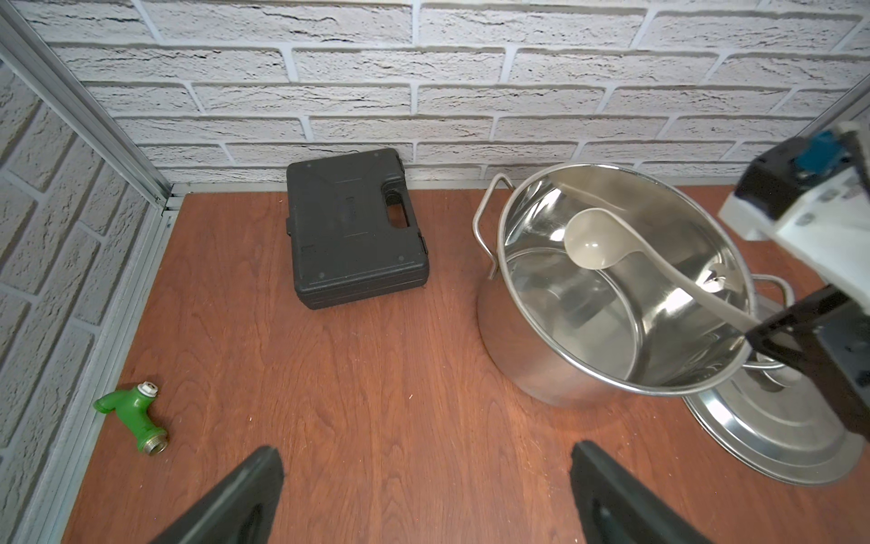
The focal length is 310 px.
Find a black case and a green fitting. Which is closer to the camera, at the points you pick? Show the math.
Black case: at (352, 226), depth ≈ 44.7 cm
Green fitting: at (133, 414), depth ≈ 36.4 cm
Depths: 36.4 < 44.7
Closer to the camera: green fitting
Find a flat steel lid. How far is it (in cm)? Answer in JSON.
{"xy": [776, 438], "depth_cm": 40.0}
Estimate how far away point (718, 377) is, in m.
0.29
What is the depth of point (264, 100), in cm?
45.3
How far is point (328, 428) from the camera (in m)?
0.39
